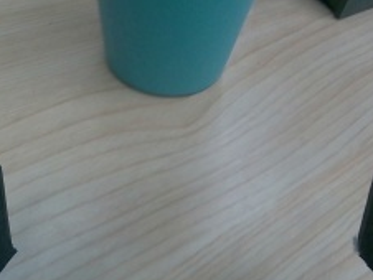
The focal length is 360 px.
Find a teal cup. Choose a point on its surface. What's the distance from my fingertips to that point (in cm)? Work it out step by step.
Where the fingertips would meet: pixel (181, 193), depth ≈ 11.4 cm
Teal cup: pixel (174, 28), depth ≈ 13.3 cm
Ahead = object depth − fingertip depth = 13.3 − 11.4 = 1.9 cm
Right of the fingertips ≈ -0.1 cm
Down from the fingertips ≈ -6.0 cm
Straight-line distance = √(ahead² + right² + down²) = √(1.9² + (-0.1)² + (-6.0)²) = 6.3 cm
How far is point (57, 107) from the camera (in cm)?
15.5
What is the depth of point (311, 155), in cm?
15.3
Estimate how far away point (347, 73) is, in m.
0.185
